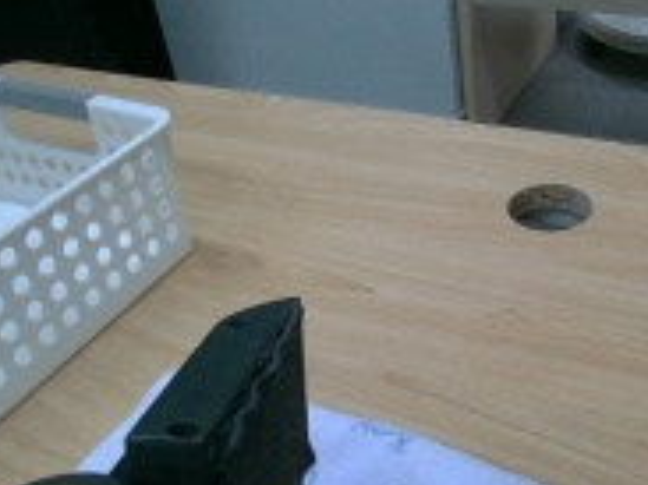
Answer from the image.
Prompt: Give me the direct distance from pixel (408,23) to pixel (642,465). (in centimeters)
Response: 137.1

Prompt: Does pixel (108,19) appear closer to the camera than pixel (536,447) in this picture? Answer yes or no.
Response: no

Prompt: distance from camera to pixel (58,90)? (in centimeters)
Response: 47.2

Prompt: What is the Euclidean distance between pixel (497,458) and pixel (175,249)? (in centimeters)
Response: 22.5

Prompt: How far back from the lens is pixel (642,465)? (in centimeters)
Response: 28.2

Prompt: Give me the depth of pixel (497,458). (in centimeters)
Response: 30.0

